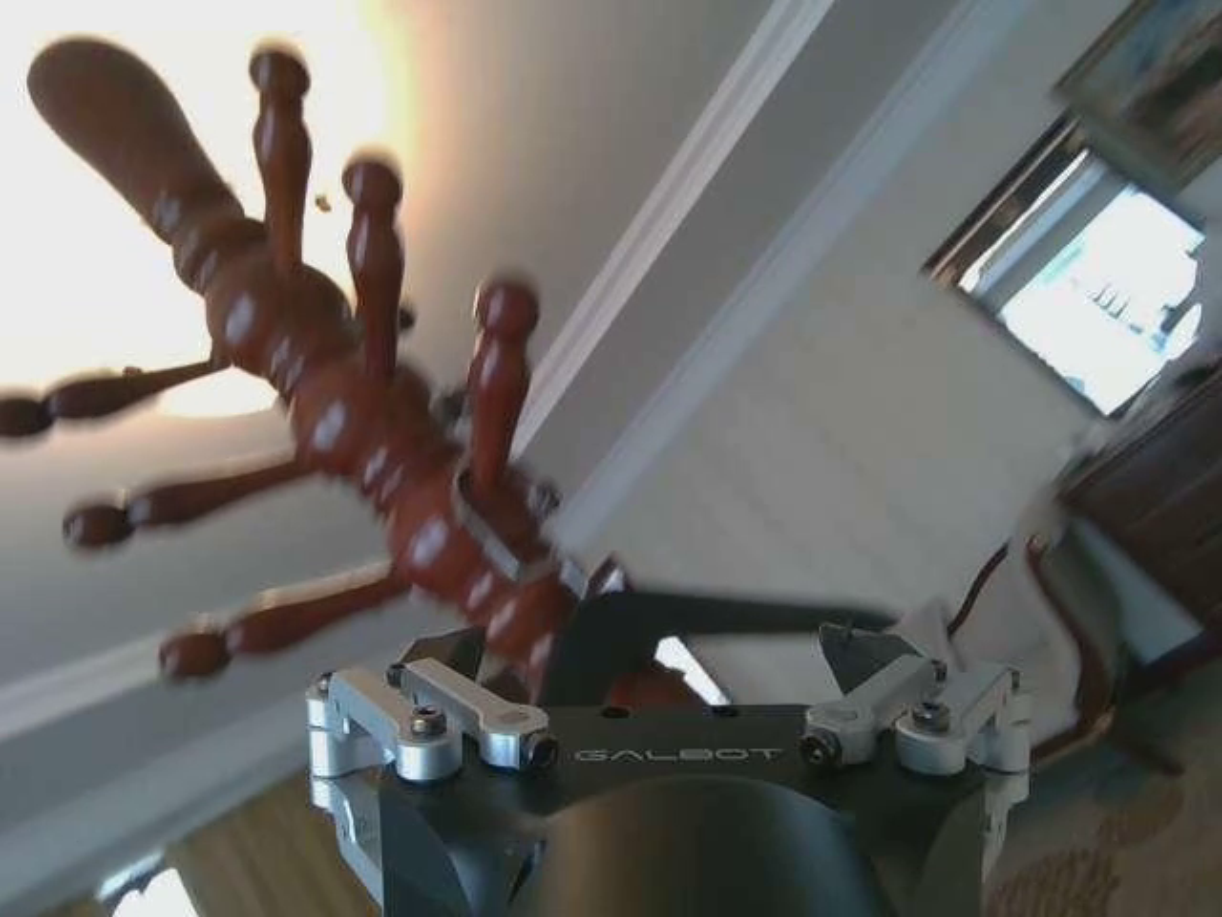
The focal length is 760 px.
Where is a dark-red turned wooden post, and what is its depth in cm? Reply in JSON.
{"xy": [371, 180], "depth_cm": 34.3}
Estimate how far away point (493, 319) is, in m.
0.326
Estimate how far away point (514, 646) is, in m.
0.379
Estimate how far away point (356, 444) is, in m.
0.409
